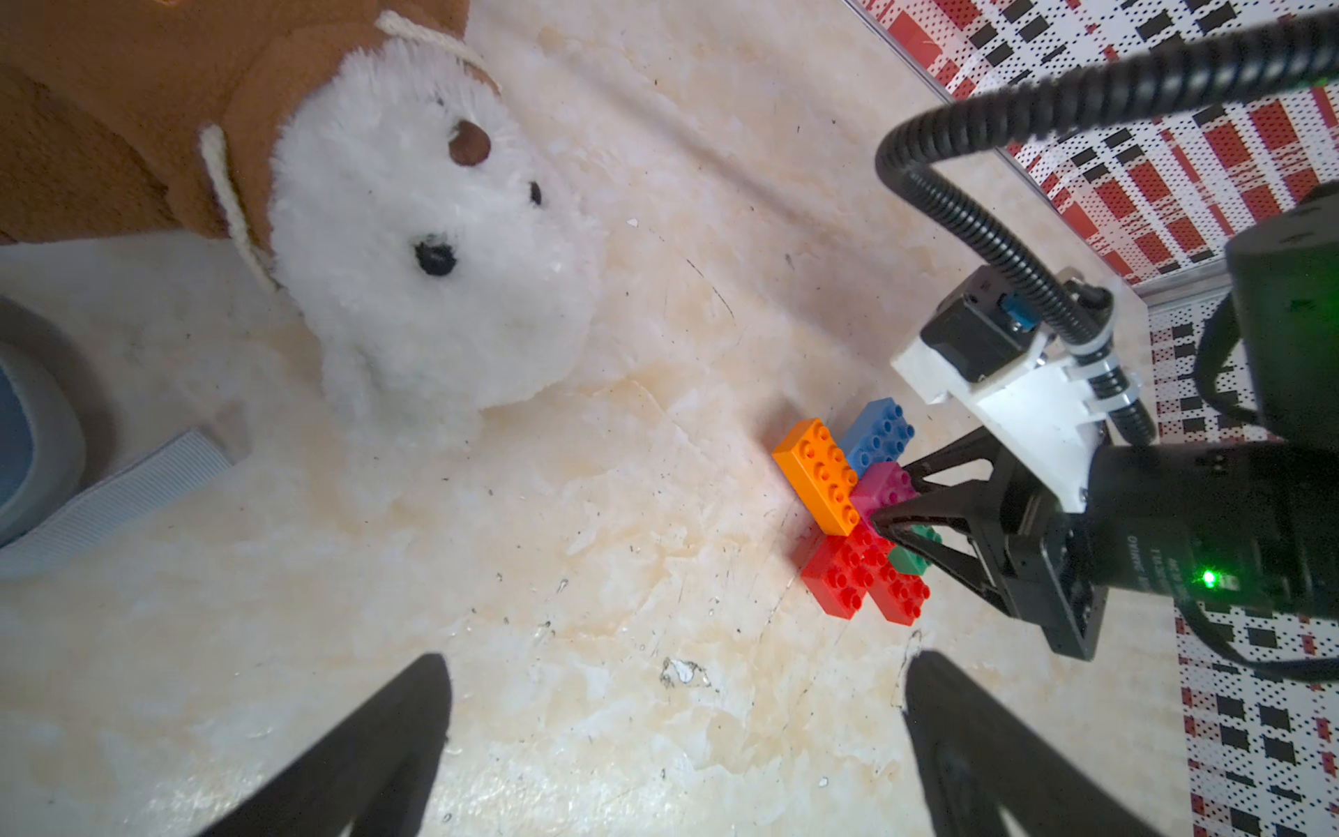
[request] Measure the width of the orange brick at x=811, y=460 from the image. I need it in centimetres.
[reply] Somewhere near 4cm.
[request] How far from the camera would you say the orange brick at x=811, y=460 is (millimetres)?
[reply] Somewhere near 284mm.
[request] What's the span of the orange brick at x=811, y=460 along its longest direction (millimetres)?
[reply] 66mm or so.
